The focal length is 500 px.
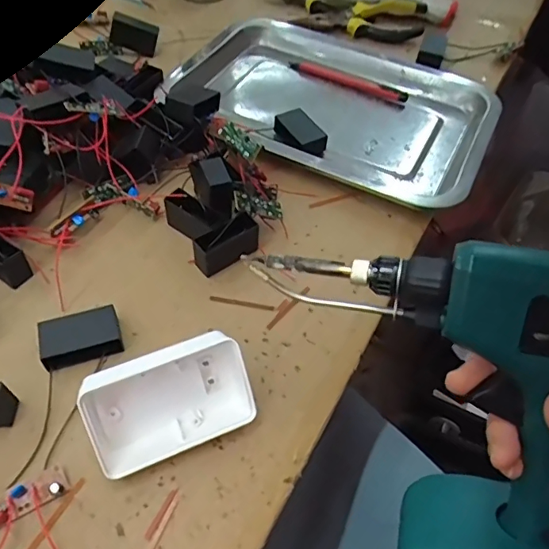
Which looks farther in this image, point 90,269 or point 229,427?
point 90,269

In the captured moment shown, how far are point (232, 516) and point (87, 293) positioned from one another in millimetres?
183

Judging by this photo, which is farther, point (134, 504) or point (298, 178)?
point (298, 178)

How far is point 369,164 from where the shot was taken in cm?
46.3

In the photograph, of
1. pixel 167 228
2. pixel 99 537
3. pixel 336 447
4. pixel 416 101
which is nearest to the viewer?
pixel 99 537

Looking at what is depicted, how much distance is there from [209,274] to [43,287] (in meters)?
0.119

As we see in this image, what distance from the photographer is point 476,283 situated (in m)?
0.218

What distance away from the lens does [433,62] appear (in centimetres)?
57.4

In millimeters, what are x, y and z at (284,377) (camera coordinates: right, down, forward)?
(7, 68, 330)

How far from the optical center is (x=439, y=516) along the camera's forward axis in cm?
27.7

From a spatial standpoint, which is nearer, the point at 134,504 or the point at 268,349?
the point at 134,504

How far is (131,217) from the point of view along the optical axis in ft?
1.341

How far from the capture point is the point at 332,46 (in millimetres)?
569

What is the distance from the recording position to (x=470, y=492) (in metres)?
0.288

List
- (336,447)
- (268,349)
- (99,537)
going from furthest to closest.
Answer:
(336,447)
(268,349)
(99,537)

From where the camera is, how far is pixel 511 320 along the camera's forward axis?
0.722 feet

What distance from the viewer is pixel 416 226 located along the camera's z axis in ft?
1.375

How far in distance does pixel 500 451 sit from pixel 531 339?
5.8cm

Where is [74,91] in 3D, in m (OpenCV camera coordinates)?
(-0.160, -0.146, 0.400)

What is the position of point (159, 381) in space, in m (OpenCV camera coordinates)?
(-0.069, 0.064, 0.298)

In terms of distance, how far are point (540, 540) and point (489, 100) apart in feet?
1.356

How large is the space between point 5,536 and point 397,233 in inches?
13.25
